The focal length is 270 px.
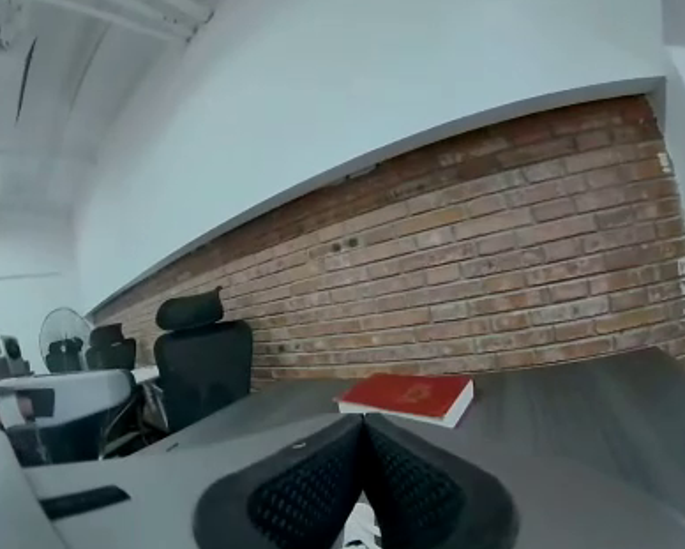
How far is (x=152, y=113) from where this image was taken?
5.149ft

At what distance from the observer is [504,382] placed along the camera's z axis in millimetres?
546

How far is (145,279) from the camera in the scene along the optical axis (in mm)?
1954

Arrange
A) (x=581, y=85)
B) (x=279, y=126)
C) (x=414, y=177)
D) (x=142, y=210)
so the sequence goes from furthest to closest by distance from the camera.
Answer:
(x=142, y=210)
(x=279, y=126)
(x=414, y=177)
(x=581, y=85)

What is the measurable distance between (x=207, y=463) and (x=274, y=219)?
941mm

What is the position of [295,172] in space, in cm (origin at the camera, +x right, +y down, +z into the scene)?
(-16.9, -36.3, 91.4)

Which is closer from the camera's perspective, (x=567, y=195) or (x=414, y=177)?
(x=567, y=195)

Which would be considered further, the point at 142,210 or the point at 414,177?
the point at 142,210

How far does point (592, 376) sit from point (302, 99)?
120.6 cm

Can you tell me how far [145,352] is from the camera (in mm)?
2118

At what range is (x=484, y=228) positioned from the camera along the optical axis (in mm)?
736

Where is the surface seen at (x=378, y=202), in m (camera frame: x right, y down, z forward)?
(0.124, -0.254, 0.908)

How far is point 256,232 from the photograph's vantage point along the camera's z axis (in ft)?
4.012

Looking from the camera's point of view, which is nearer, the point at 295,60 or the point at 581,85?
the point at 581,85

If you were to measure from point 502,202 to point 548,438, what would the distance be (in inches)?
25.26

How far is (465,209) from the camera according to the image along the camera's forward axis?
2.496 feet

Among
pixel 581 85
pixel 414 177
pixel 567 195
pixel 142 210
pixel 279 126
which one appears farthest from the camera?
pixel 142 210

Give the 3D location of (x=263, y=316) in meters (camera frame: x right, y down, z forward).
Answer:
(-0.372, 0.198, 1.233)

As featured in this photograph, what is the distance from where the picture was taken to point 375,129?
2.465ft

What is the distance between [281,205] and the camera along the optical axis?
3.720ft

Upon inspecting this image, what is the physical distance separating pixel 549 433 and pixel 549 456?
59 mm

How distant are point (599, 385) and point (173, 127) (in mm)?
2174

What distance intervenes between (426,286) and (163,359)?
3.884 ft
